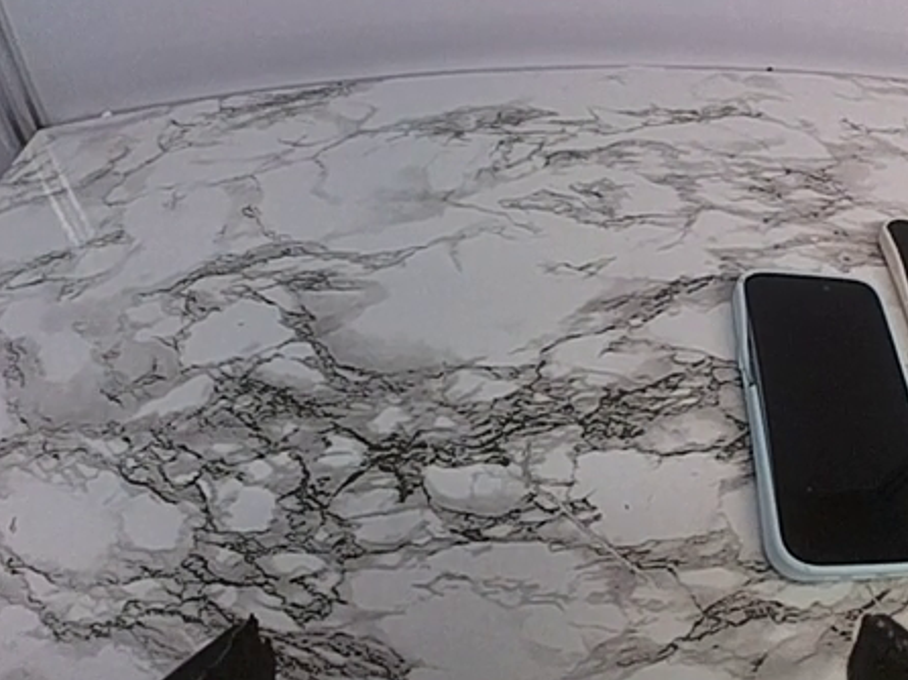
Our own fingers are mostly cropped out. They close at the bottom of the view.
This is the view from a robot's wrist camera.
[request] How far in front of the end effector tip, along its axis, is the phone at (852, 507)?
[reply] About 4.8 in
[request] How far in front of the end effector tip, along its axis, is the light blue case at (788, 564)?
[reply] About 4.0 in
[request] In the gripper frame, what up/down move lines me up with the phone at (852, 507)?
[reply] 3.1 in down
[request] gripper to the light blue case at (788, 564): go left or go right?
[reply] Right
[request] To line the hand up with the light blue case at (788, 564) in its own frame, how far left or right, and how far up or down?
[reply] 3.2 in right and 3.4 in down
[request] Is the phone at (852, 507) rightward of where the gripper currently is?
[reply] Yep
